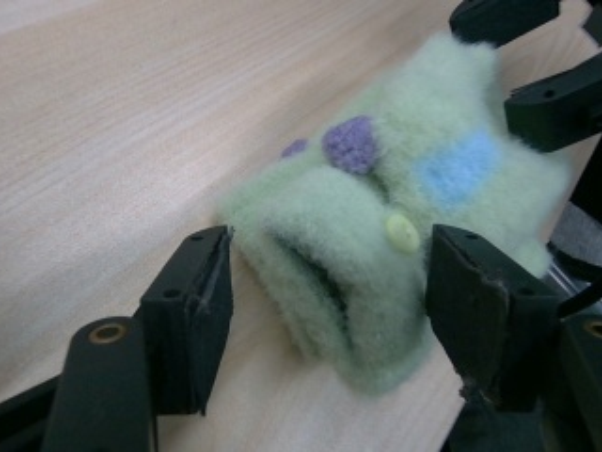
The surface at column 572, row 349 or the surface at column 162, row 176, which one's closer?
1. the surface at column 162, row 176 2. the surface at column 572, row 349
2
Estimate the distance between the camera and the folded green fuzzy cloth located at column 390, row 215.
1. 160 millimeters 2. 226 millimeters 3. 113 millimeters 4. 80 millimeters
3
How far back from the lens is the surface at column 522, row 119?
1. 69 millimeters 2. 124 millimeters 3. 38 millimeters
2
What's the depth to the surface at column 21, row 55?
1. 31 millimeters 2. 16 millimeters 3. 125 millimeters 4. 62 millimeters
3
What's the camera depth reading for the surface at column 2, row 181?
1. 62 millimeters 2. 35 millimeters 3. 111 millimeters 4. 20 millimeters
3
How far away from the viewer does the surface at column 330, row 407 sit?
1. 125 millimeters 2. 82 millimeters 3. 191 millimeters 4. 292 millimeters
1
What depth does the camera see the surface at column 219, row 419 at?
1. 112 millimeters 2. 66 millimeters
1
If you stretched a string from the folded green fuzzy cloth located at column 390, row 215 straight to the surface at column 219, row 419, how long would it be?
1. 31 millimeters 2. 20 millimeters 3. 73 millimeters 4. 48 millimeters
3
